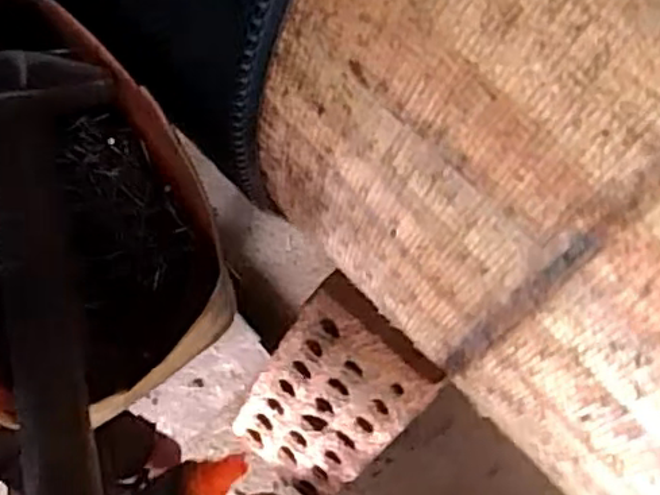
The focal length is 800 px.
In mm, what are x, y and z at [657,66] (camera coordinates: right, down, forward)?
(88, -49, 219)

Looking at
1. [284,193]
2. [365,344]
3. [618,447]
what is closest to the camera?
[618,447]

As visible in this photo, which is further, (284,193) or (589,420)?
(284,193)

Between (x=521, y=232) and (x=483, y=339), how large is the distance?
2.80 inches

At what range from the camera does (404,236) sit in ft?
1.058

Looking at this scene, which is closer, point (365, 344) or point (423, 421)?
point (365, 344)

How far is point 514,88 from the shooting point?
24.5 cm

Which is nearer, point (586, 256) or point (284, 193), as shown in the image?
point (586, 256)

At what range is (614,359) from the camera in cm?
27.6

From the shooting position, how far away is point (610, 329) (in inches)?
10.61

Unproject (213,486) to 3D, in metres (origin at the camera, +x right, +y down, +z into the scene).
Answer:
(-0.073, 0.149, 0.500)

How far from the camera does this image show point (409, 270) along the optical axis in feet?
1.105

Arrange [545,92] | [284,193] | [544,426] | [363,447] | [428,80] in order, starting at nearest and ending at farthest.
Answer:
1. [545,92]
2. [428,80]
3. [544,426]
4. [284,193]
5. [363,447]

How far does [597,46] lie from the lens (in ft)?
0.742

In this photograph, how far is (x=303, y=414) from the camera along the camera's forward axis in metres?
0.637

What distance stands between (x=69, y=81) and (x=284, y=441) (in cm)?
40.0

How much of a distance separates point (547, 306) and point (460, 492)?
0.503 metres

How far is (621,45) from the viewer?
0.222 m

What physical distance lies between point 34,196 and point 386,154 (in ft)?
0.560

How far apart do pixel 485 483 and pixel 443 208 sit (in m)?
0.513

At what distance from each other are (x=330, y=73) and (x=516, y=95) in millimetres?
75

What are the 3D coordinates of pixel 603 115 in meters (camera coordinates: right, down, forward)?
(0.078, -0.038, 0.233)

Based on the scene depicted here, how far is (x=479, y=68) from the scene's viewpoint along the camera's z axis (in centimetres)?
24.9
